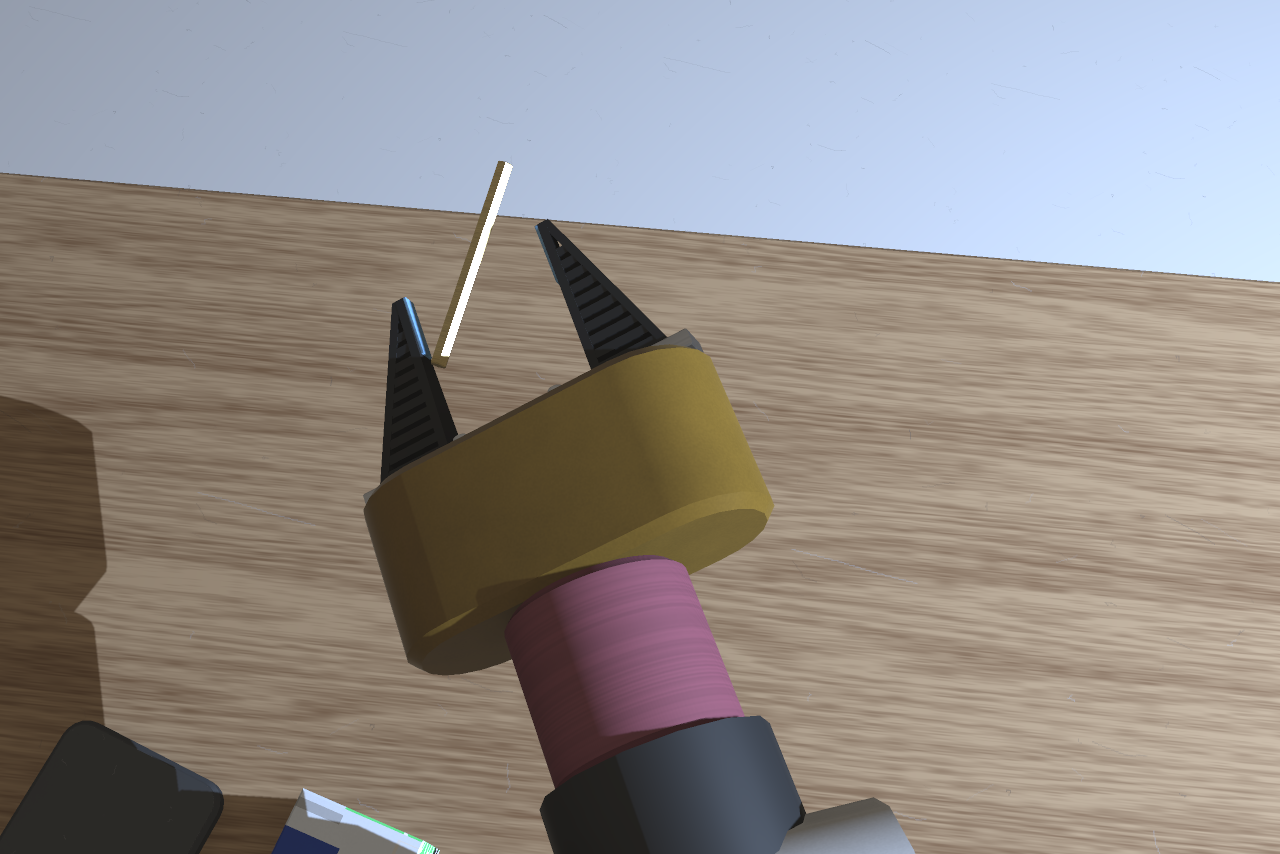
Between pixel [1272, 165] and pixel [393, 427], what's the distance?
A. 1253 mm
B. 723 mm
A.
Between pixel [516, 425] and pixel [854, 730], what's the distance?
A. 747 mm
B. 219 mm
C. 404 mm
B.
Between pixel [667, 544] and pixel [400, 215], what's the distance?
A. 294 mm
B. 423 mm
A.
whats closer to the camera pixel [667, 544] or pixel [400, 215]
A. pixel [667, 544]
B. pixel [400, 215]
A.
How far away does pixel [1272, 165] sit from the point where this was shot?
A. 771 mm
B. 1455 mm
B.
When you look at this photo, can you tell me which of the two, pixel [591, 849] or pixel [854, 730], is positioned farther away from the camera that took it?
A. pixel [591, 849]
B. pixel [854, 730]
B.
